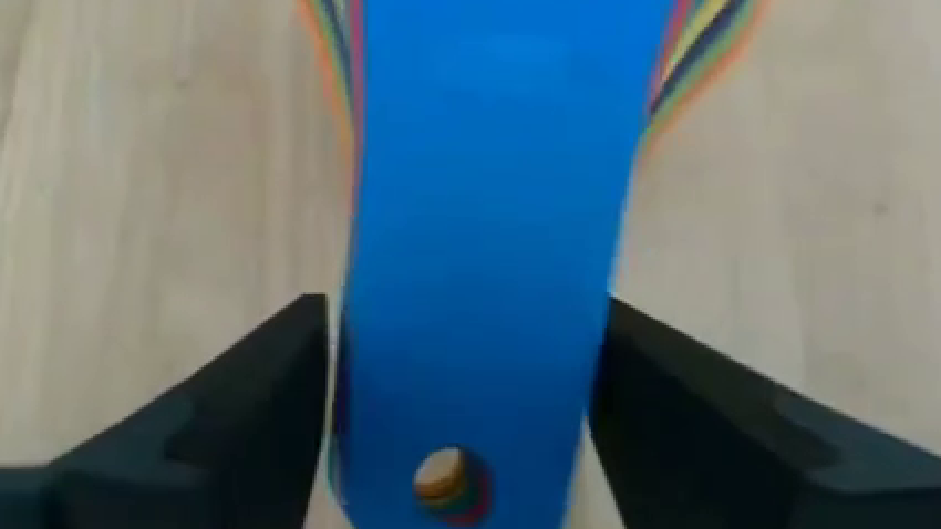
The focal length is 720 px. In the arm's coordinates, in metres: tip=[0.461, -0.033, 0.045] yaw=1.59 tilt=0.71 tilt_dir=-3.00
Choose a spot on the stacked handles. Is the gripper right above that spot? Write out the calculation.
Stacked handles: pixel (477, 275)
Where the gripper would land: (448, 321)
Error right in the picture: about 0.004 m
Error up in the picture: about 0.000 m
Picture right, in the arm's axes = (cos(yaw), sin(yaw)) = (cos(1.59), sin(1.59)) = (-0.019, 1.000)
Picture up, in the arm's axes = (-sin(yaw), cos(yaw)) = (-1.000, -0.019)
Move = error right * picture right + error up * picture up = 0.004 * (-0.019, 1.000) + 0.000 * (-1.000, -0.019) = (0.000, 0.004) m
New position = tip + move = (0.461, -0.033) + (0.000, 0.004) = (0.461, -0.029) m
Distance to move = sqrt(0.000^2 + 0.004^2) = 0.004 m
Lined up (within 0.02 m)? 0.004 < 0.02, so yes
